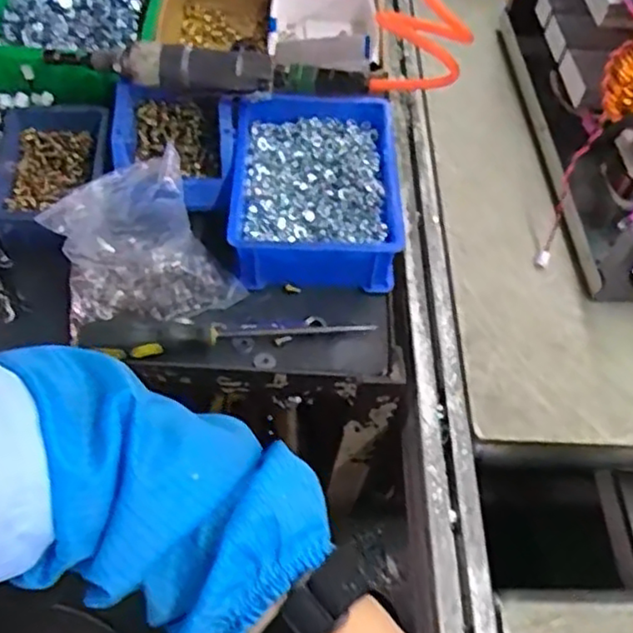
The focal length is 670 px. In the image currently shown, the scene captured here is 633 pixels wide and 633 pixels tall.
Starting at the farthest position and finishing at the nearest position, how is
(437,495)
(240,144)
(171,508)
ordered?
(240,144) → (437,495) → (171,508)

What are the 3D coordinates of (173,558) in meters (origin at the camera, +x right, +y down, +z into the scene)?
(-0.064, 0.109, 0.299)

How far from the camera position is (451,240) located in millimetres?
657

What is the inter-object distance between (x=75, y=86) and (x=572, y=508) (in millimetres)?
932

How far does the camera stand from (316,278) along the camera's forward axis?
59.1 cm

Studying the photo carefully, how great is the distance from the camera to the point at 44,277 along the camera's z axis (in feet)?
1.88

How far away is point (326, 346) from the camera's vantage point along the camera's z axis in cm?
56.4

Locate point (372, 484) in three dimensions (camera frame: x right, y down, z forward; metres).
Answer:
(0.072, 0.214, 0.849)

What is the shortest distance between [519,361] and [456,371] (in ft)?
0.18

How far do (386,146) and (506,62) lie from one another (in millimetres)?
304

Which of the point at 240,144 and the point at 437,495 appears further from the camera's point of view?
the point at 240,144

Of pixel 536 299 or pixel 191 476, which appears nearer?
pixel 191 476

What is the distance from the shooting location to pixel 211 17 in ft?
2.71

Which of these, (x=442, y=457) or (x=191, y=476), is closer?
(x=191, y=476)

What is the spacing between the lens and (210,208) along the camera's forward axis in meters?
0.62

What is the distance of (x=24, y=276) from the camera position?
577mm

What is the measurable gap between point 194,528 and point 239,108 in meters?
0.44

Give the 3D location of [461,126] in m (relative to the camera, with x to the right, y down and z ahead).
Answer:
(0.164, -0.216, 0.755)

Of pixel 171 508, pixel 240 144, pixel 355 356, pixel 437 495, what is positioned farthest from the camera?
pixel 240 144

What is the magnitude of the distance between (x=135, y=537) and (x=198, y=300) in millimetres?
301

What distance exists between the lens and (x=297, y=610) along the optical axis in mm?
297

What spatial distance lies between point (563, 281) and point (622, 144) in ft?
0.44

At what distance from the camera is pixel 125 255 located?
0.57m
